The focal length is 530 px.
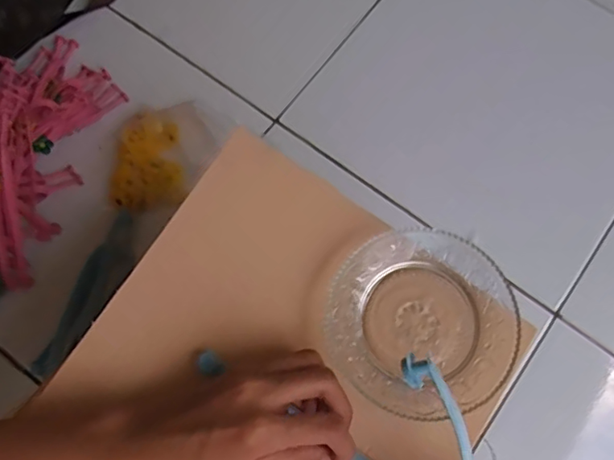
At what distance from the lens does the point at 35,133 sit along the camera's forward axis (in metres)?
0.592

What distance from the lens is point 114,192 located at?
0.609 m

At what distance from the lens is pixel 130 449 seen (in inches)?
10.88

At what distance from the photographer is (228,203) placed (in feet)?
1.179

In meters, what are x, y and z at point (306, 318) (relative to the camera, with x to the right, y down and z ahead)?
(-0.001, 0.057, 0.344)

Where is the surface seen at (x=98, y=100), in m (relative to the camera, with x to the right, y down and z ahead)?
(-0.252, -0.157, 0.638)

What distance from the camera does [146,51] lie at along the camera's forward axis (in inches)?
25.59

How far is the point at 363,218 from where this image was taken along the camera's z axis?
0.351m

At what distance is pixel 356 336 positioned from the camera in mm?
339

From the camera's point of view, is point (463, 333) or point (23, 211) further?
point (23, 211)

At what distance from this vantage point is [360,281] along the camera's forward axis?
34.1cm

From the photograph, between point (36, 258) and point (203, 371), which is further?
point (36, 258)

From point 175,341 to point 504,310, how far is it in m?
0.208

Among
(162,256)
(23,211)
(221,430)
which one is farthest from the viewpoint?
(23,211)

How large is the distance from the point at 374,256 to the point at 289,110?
0.361m

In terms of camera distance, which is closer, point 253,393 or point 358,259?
point 253,393

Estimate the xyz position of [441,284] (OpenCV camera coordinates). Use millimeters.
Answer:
(87, 35, 343)

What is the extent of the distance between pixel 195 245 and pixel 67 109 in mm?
361

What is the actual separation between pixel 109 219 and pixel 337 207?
0.363 metres

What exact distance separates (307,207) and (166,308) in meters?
0.114

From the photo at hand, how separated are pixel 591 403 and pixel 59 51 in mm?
742

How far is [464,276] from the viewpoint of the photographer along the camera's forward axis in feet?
1.114

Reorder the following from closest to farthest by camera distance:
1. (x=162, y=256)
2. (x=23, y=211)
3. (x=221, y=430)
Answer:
(x=221, y=430), (x=162, y=256), (x=23, y=211)
